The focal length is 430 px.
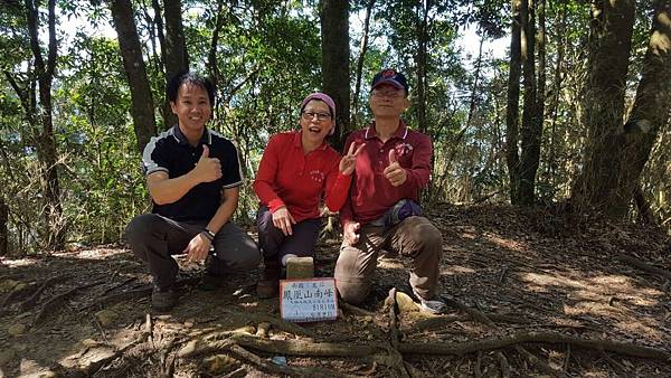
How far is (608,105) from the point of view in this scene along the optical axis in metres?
5.39

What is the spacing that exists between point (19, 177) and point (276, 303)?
15.9ft

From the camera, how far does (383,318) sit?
301 centimetres

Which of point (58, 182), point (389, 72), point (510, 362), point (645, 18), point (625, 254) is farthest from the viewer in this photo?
point (645, 18)

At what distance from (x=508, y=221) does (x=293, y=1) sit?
31.9 feet

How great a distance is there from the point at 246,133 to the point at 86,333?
23.9ft

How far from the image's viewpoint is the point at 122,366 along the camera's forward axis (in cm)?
249

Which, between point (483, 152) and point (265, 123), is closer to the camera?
point (483, 152)

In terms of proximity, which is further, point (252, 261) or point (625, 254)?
point (625, 254)

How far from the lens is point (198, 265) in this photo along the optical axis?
3.97 meters

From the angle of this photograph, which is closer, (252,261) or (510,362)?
(510,362)

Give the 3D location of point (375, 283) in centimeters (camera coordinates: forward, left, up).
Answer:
(357, -33, -78)

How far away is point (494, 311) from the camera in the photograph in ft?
10.6

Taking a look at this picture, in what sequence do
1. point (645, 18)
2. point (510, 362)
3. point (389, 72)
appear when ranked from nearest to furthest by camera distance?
1. point (510, 362)
2. point (389, 72)
3. point (645, 18)

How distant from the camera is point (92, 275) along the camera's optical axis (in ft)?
12.9

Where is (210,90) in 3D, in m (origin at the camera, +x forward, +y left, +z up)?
(3.17, 0.91, 0.72)

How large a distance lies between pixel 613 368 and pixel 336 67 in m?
3.93

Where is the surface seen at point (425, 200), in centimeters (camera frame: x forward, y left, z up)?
(723, -150, -20)

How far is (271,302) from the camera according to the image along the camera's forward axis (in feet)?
10.5

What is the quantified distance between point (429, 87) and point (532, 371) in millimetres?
9465

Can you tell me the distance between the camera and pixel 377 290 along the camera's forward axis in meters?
3.41

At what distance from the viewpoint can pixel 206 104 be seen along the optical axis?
123 inches

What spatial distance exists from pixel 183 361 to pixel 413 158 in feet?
6.63
